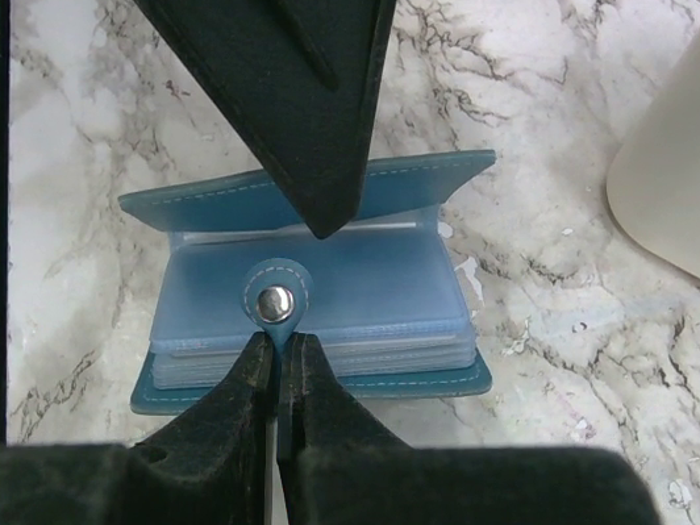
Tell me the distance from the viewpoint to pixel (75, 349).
20 cm
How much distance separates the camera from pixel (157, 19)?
12 cm
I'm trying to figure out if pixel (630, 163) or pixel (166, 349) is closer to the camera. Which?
pixel (166, 349)
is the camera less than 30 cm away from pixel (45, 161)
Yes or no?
yes
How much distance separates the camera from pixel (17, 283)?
21 cm
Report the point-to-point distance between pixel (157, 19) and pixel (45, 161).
15 cm
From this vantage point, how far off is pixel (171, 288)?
17 cm
